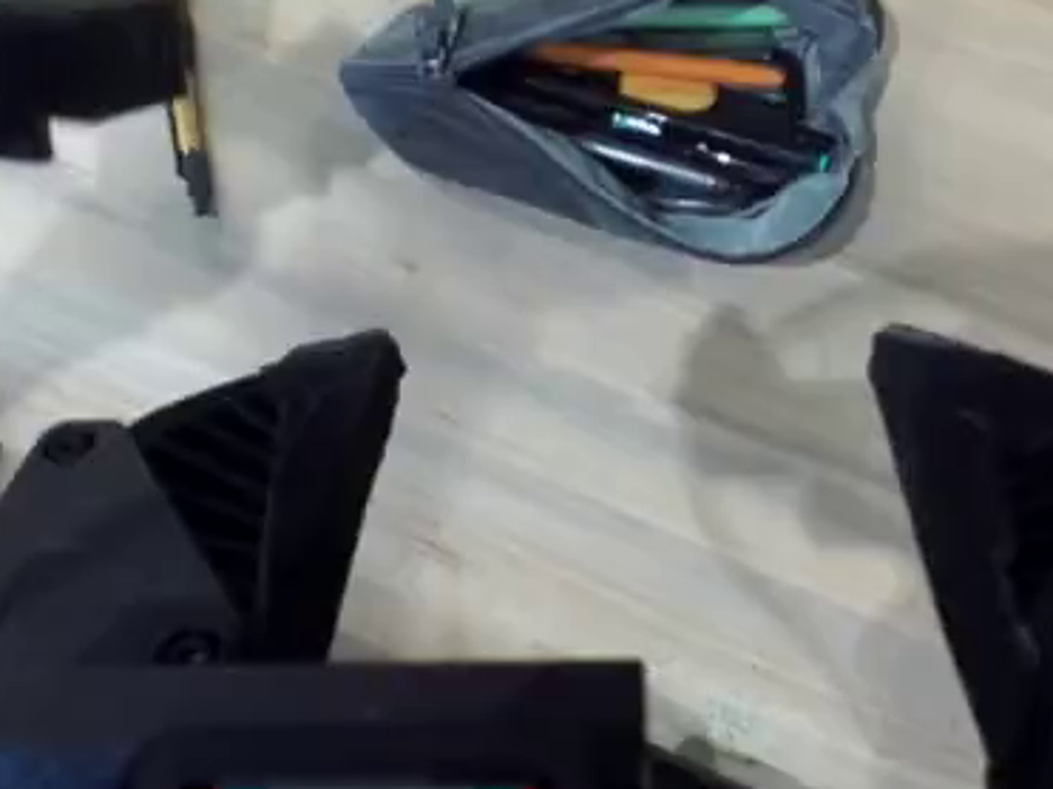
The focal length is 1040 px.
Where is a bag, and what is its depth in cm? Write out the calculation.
Location: (418, 75)
Endpoints: (347, 92), (878, 92)
Size in pixels = 878 - 347 = 531 px
Physical size ≈ 22.2 cm
Depth = focal length * physical size / size in pixels = 1040 * 22.2 / 531 = 43.5 cm
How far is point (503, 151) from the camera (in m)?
0.421
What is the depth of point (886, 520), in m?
0.467
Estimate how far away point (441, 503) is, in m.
0.505
